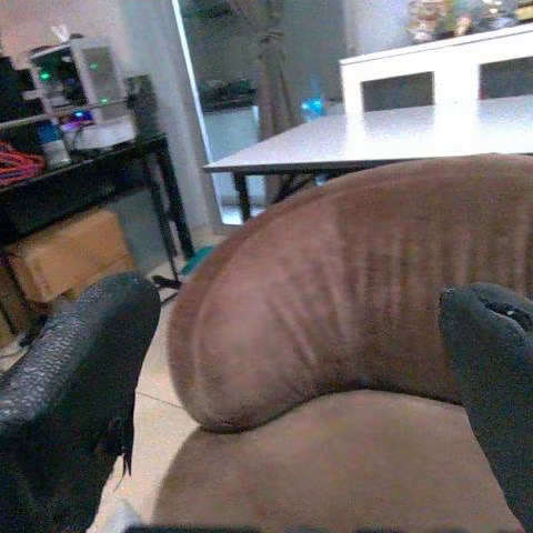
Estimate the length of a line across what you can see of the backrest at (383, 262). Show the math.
Actual size ≈ 38.0 cm
Edge pixels: (371, 170), (400, 391)
Size in pixels = √((400 - 371)² + (391 - 170)²) = 223 px
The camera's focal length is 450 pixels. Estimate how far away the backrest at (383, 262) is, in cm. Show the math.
Depth = focal length · actual size / size in pixels = 450 · 38.0 / 223 = 76.7 cm
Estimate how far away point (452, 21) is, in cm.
152.1
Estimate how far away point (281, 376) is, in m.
0.755
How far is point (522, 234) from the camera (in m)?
0.628
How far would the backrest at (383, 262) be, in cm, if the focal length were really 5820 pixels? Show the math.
Depth = focal length · actual size / size in pixels = 5820 · 38.0 / 223 = 991.7 cm
